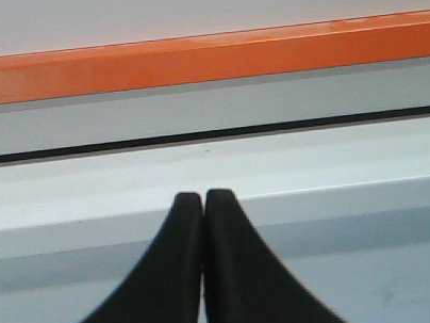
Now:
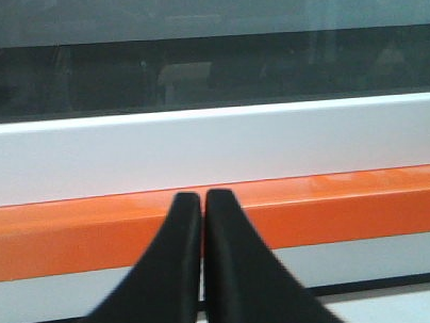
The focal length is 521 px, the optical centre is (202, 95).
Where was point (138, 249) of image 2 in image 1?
[199, 70]
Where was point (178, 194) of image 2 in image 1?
on the gripper
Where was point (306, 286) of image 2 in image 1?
[331, 114]
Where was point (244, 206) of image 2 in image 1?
[278, 37]
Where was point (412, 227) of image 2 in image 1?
[414, 54]
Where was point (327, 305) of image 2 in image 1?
[349, 128]
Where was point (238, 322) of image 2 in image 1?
on the gripper
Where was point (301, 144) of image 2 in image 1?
out of view
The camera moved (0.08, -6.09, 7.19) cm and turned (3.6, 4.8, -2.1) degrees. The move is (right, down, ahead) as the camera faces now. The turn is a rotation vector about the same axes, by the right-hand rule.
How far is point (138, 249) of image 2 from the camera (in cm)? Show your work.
Same point in image 1: (199, 70)
Lens distortion: small
Corrected for the turn = (199, 70) rotated by (-3.6, -4.8, 2.1) degrees = (156, 102)
Shift in y = 102 - 249 = -147 px
Pixels from centre = 102 - 95 = 7 px
Depth = (focal length · move down - pixels from centre · move ahead) / shift = (521 · (-6.09) - 7 · 7.19) / (-147) = (-3172.89 - 50.33) / (-147) = -3223.22 / (-147) = 21.9 cm
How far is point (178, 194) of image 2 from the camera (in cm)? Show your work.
Same point in image 1: it moves with the camera, so can't triangulate
Depth by eye ≈ 11.2 cm
